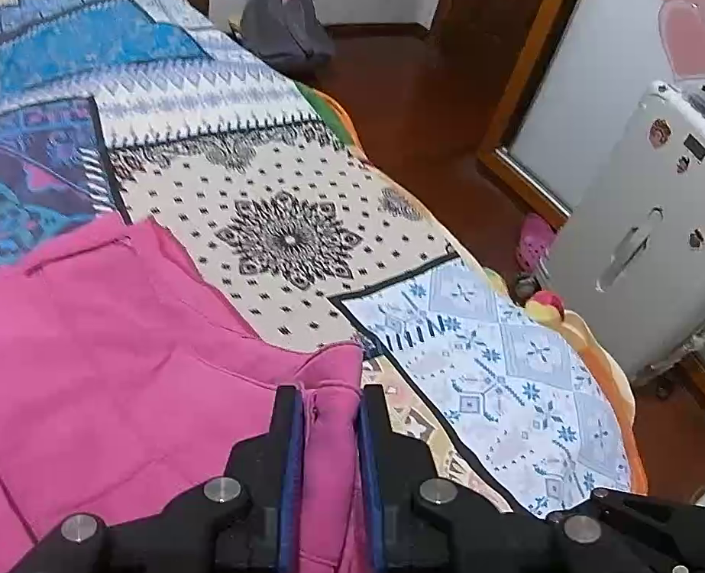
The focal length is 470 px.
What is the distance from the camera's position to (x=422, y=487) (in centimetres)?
8.2

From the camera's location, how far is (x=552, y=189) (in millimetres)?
1295

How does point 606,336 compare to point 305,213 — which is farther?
point 606,336

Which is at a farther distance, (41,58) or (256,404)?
(41,58)

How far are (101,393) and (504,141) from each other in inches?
54.91

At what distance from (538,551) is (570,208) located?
137.3cm

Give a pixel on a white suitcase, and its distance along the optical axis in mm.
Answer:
[674,234], 687 mm

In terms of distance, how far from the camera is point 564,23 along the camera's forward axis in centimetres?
103.0

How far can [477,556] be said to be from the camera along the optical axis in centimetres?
6.4

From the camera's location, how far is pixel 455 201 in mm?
1323

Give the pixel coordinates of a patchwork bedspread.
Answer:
(285, 173)

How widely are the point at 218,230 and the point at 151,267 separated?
95 millimetres

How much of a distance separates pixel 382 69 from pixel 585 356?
5.848 feet

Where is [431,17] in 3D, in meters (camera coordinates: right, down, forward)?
(0.412, -1.359, 2.084)

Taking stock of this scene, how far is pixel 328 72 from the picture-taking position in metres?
1.69

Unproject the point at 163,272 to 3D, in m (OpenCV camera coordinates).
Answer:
(-0.105, -0.008, 0.246)

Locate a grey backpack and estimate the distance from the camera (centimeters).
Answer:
(289, 20), 142.3 centimeters

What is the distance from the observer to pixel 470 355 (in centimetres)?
30.1

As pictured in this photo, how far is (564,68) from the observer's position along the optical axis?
109.7 centimetres

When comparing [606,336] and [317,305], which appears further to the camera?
[606,336]
